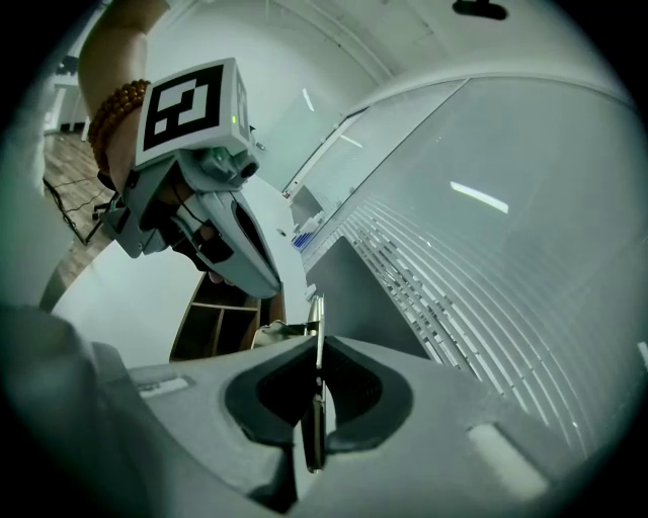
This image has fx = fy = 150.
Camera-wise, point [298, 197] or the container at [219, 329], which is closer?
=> The container at [219, 329].
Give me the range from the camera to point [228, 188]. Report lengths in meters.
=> ~0.11m.
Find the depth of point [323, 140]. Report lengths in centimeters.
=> ~218cm.
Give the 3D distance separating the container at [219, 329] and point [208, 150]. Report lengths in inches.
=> ~9in.
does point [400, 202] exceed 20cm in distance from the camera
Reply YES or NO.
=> YES.
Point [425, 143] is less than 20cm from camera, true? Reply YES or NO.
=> NO.
